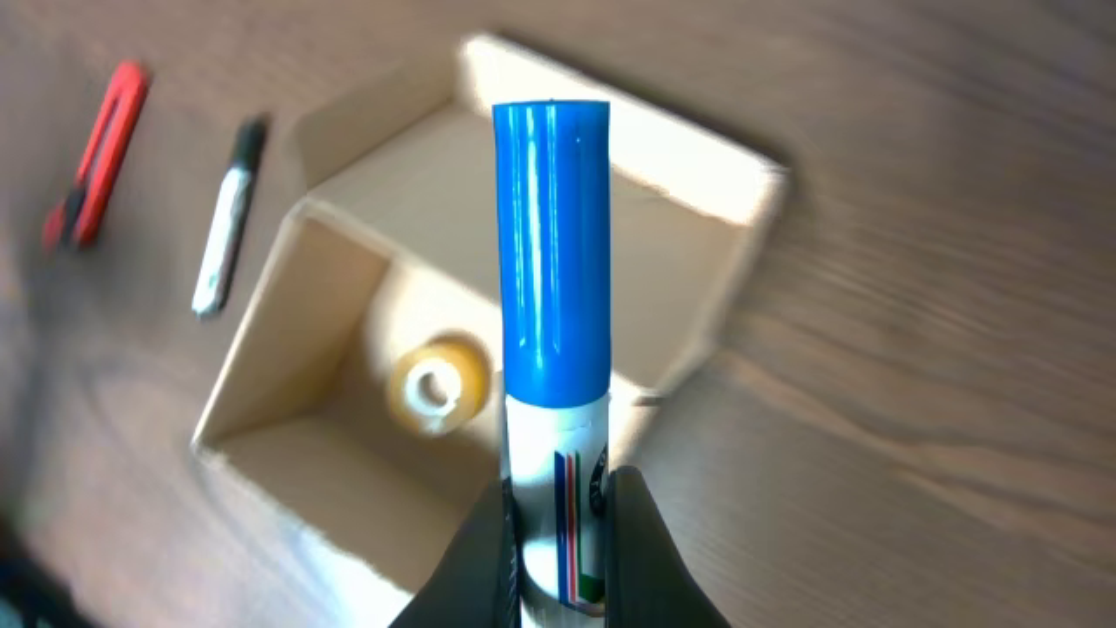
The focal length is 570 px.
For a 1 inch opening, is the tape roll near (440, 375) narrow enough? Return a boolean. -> False
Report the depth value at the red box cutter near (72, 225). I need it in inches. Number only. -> 16.8
